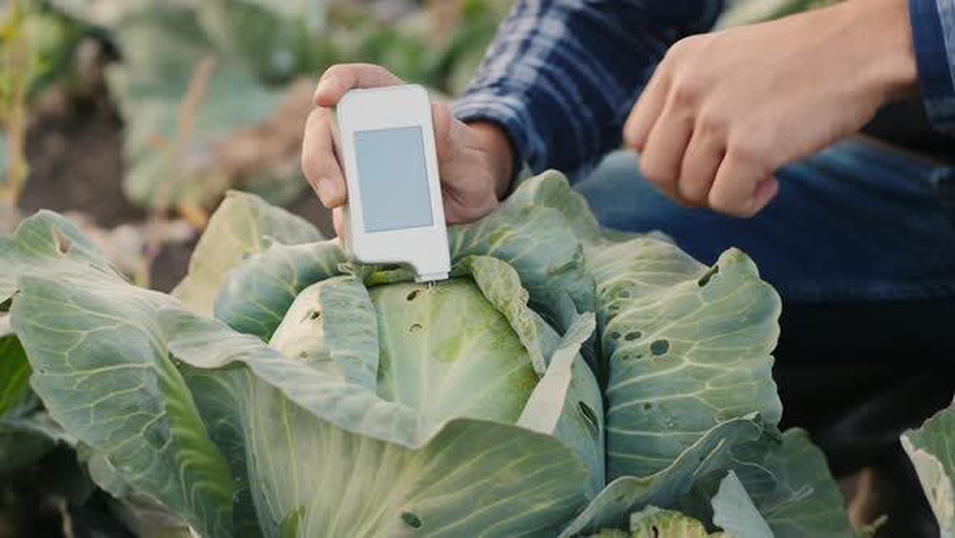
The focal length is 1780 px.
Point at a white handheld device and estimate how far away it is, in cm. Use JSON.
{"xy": [392, 180], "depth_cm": 87.9}
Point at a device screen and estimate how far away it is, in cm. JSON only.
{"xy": [392, 179], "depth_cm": 87.9}
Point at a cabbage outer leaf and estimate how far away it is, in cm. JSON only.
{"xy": [679, 350], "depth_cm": 88.9}
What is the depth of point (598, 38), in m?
1.157
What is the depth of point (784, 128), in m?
0.901
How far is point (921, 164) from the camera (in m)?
1.182
